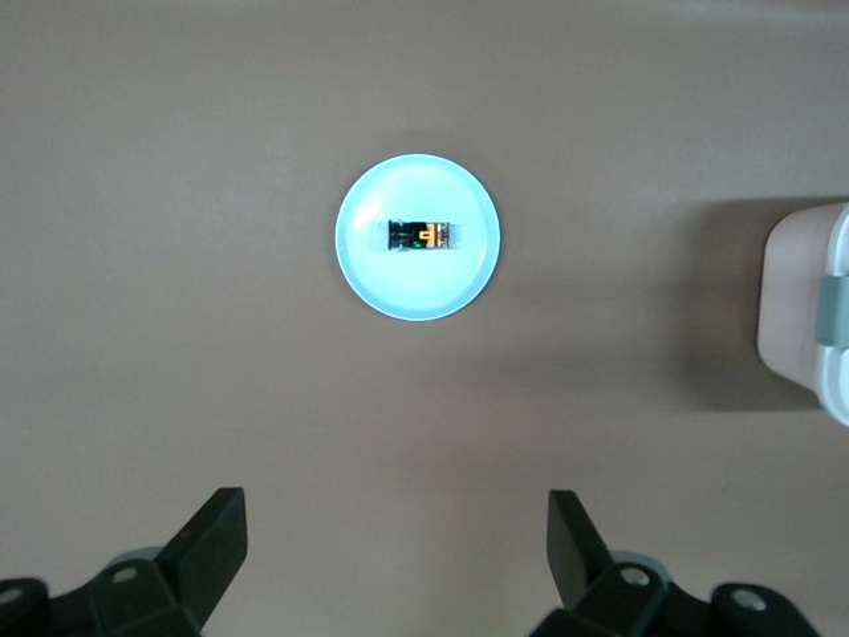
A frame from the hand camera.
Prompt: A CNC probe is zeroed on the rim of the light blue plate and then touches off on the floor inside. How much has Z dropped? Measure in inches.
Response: 0.4

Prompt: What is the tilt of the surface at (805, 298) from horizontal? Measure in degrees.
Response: 80

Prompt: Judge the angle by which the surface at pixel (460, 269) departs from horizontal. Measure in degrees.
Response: 3

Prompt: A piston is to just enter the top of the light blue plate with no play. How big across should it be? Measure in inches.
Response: 6.7

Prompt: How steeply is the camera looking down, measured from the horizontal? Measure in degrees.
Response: 82

